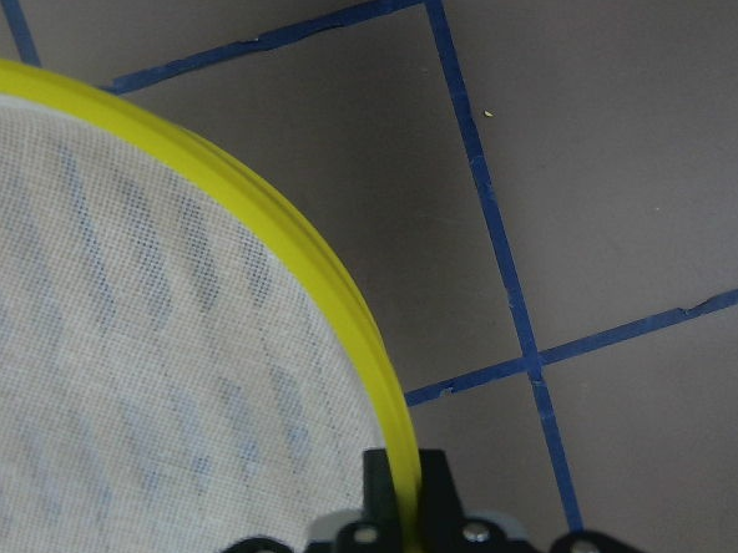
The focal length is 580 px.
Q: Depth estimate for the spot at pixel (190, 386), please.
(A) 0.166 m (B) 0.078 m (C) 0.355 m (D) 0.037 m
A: (A) 0.166 m
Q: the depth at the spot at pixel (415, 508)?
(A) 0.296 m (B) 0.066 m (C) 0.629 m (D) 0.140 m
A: (D) 0.140 m
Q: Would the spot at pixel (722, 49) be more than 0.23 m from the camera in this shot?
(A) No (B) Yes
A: (B) Yes
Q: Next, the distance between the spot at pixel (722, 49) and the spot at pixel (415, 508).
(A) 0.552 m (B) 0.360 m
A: (B) 0.360 m
